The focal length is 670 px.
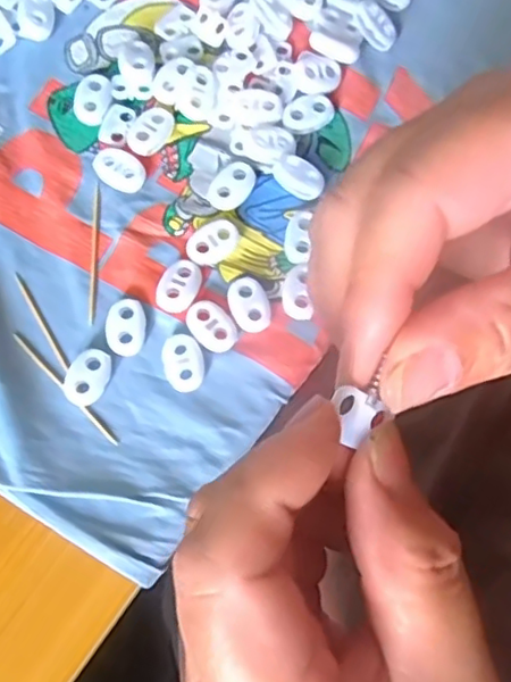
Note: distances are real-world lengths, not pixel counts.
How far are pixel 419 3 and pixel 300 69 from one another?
0.07 meters

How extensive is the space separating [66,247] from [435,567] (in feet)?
0.66

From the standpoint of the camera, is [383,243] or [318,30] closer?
[383,243]

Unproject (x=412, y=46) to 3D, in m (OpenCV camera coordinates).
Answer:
(0.069, -0.129, 0.312)

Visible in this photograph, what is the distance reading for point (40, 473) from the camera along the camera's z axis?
247 millimetres

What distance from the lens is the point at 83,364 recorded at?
0.849 ft

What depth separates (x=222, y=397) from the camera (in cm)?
26.2

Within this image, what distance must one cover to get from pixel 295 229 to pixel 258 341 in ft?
0.16

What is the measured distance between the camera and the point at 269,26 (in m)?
0.30

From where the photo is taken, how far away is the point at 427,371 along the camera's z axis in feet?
0.46

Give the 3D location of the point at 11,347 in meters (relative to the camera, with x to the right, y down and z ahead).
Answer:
(-0.095, 0.003, 0.262)

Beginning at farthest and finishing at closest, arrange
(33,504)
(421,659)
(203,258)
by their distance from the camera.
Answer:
(203,258)
(33,504)
(421,659)

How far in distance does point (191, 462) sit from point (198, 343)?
0.151ft

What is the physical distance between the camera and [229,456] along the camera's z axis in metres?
0.26

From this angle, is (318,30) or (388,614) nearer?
(388,614)

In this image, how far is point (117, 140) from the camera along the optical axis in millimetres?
293

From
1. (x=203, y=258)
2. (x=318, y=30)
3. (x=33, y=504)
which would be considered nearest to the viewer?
(x=33, y=504)

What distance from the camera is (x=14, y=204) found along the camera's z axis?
28.4 centimetres

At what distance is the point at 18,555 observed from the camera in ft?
0.80

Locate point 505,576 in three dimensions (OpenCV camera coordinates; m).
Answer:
(0.070, 0.066, 0.183)

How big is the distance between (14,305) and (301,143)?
0.451ft

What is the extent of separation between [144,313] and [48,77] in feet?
0.39

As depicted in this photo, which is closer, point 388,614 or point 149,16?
point 388,614
